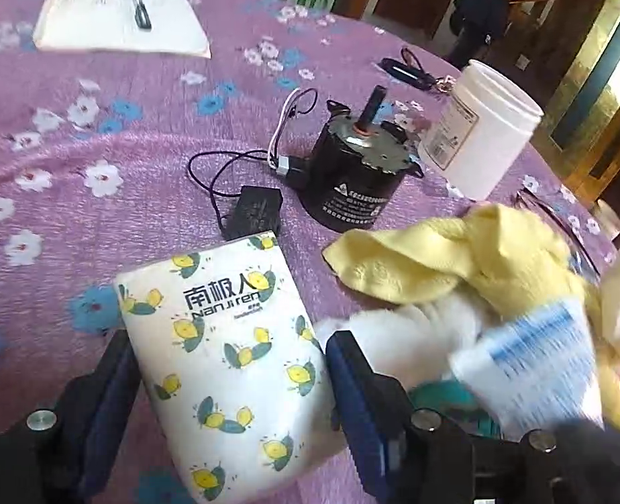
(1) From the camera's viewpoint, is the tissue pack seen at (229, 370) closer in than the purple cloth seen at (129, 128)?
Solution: yes
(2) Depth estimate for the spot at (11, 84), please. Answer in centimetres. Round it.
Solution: Approximately 23 centimeters.
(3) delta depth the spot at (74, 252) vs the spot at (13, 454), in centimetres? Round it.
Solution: The spot at (74, 252) sits 12 centimeters further back.
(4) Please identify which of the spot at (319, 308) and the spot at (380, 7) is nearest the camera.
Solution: the spot at (319, 308)
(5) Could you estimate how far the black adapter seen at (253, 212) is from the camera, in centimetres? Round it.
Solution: That's 22 centimeters.
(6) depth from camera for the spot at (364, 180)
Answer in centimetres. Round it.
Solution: 23 centimeters, roughly.
